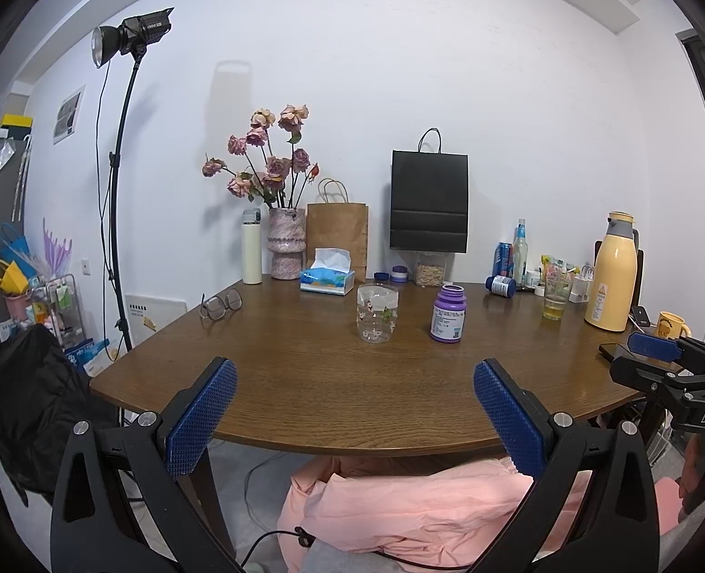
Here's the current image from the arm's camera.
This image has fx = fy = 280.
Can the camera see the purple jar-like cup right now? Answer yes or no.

Yes.

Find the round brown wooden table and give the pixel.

(338, 389)

